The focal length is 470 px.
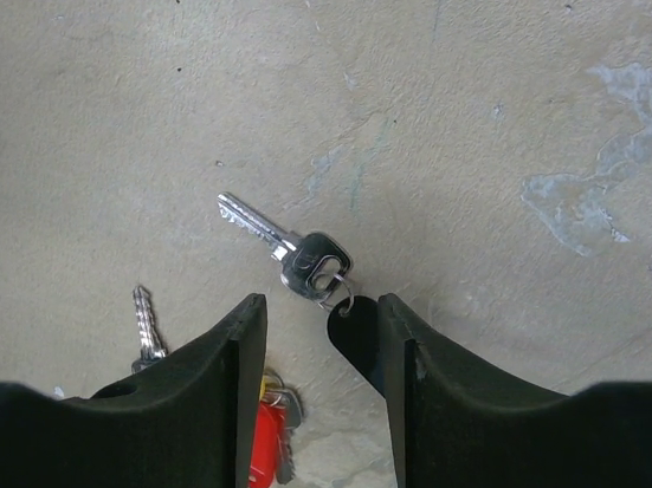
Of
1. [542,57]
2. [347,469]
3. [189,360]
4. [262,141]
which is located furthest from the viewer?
[347,469]

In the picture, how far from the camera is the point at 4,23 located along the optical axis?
16.0cm

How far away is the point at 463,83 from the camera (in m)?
0.142

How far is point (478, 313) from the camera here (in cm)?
16.5

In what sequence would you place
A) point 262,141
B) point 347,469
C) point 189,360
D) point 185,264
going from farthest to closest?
1. point 347,469
2. point 185,264
3. point 262,141
4. point 189,360

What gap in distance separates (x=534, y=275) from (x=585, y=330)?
28 millimetres

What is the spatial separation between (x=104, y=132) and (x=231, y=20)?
0.202ft

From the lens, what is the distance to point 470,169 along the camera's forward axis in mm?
150

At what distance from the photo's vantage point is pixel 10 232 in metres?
0.188

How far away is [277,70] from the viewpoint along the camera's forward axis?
150 millimetres

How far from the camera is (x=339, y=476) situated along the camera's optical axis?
0.201m

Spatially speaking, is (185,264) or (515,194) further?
(185,264)

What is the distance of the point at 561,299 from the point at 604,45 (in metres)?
0.080

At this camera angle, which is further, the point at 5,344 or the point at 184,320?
the point at 5,344

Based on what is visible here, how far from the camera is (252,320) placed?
11.7cm

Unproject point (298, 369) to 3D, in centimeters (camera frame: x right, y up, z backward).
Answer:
(-1.1, -5.0, -18.6)

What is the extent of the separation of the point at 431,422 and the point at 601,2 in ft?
0.413

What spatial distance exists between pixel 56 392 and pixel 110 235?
0.294 feet

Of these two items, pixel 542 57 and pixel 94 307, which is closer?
pixel 542 57

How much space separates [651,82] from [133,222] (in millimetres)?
177

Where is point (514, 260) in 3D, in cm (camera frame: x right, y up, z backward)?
(6.4, -0.6, -15.7)

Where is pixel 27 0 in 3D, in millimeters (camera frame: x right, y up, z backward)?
(-100, 82, -156)

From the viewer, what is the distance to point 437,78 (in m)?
0.142
